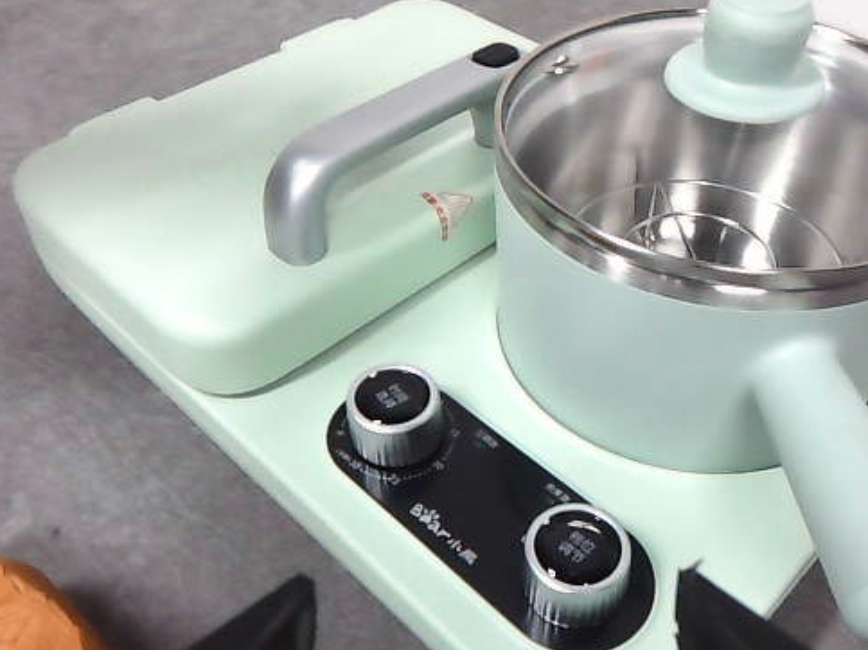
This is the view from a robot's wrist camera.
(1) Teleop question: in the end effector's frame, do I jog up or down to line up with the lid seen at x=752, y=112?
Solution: up
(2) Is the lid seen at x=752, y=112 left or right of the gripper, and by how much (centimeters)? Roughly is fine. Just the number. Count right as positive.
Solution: +8
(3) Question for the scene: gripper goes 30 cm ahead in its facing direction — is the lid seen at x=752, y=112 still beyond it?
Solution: no
